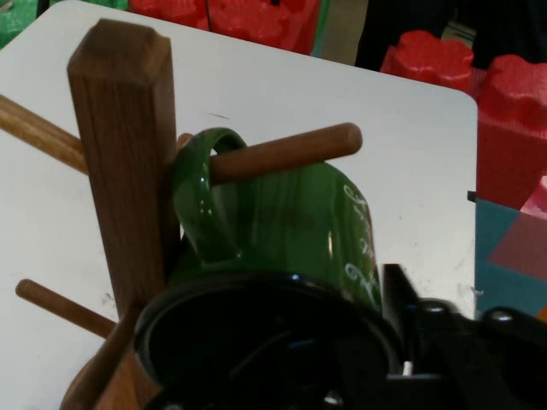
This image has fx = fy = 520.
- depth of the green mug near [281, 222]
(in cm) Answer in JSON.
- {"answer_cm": 15.2}
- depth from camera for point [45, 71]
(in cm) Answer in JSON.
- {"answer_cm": 63.6}
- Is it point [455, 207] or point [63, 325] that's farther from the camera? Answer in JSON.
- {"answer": "point [455, 207]"}
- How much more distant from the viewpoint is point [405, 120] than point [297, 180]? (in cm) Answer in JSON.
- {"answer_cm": 46.4}
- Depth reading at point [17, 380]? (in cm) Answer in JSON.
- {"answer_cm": 39.0}
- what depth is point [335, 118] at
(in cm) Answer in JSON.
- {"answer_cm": 62.5}
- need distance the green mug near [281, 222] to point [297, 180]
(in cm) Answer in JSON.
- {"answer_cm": 2.3}
